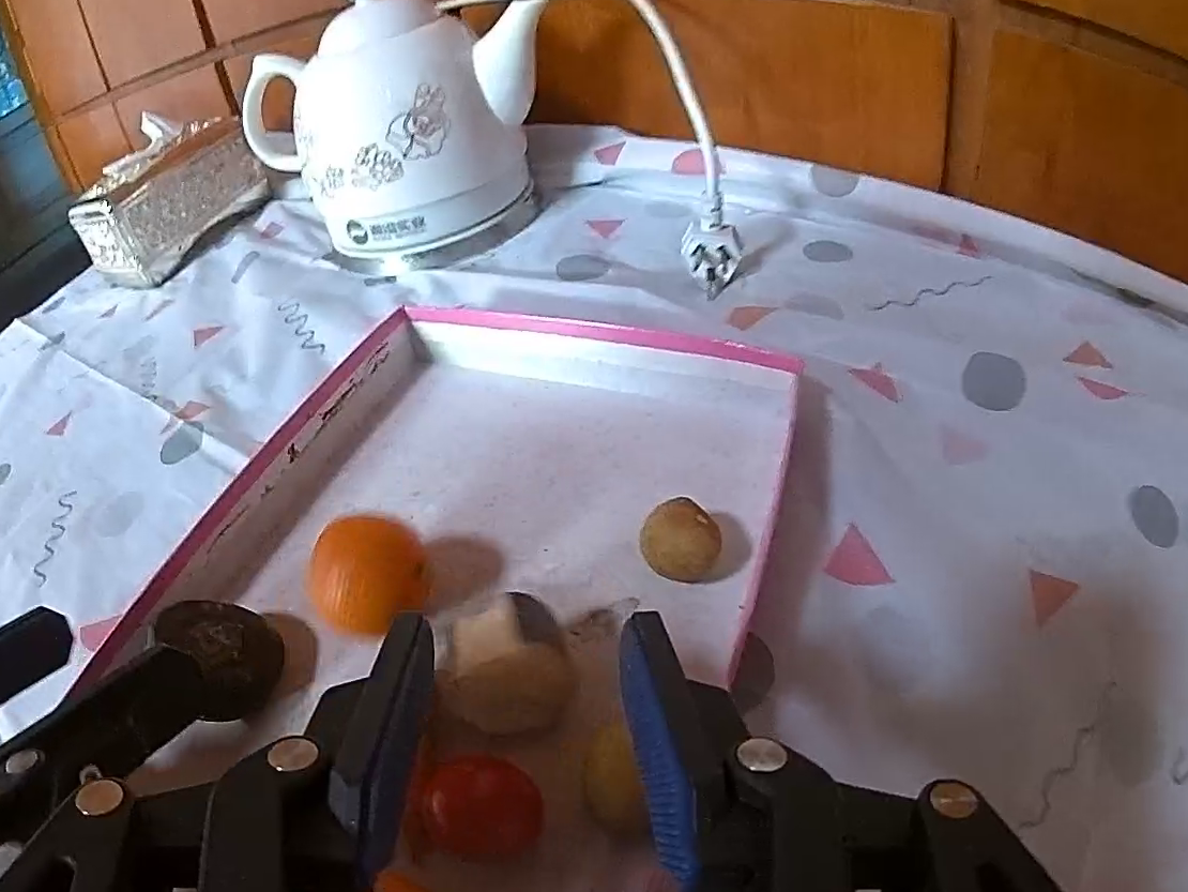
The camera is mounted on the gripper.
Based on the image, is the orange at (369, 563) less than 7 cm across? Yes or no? yes
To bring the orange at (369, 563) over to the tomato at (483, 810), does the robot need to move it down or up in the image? down
